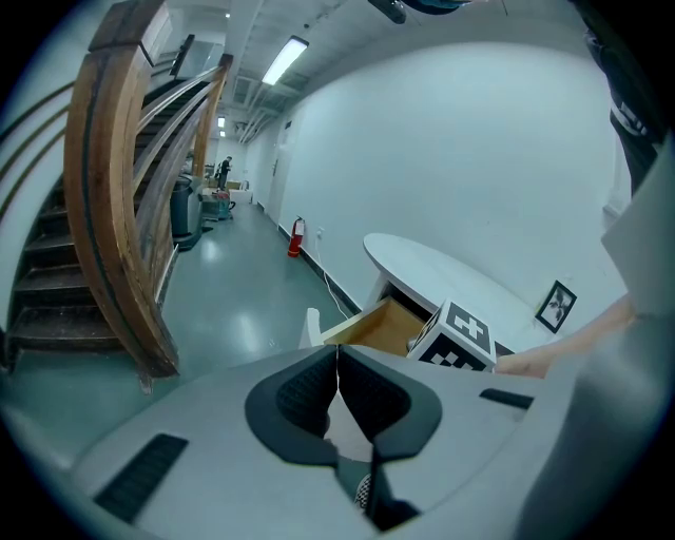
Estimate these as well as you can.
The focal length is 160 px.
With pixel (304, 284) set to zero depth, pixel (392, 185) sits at -2 ft.
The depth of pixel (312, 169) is 6 ft.
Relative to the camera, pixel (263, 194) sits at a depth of 12 ft.
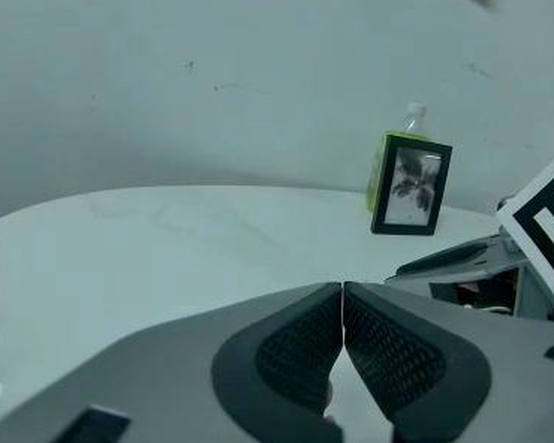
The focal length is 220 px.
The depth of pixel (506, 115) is 1 ft.
